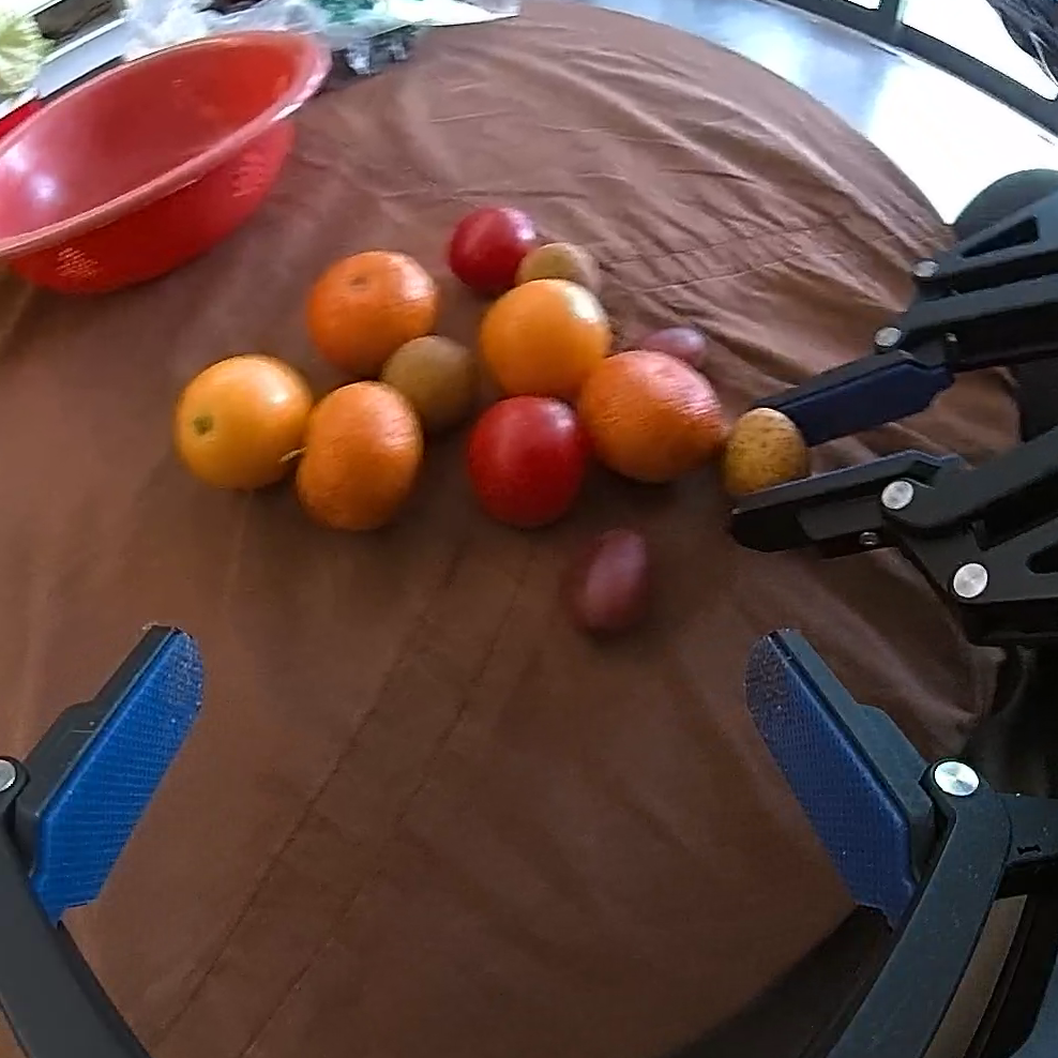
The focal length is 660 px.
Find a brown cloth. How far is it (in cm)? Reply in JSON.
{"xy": [449, 860], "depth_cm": 12.5}
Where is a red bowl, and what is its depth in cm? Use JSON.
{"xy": [139, 169], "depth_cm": 31.1}
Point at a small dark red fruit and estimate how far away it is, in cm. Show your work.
Pixel: (526, 454)
Endpoints: (527, 396), (527, 527)
Apparent size = 527 - 396 = 131 px
Physical size ≈ 3.2 cm
Depth = focal length * physical size / apparent size = 660 * 3.2 / 131 = 16.1 cm
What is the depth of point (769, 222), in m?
0.244
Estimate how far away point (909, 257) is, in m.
0.225
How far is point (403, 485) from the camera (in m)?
0.163
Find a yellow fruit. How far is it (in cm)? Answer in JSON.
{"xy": [764, 450], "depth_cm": 15.3}
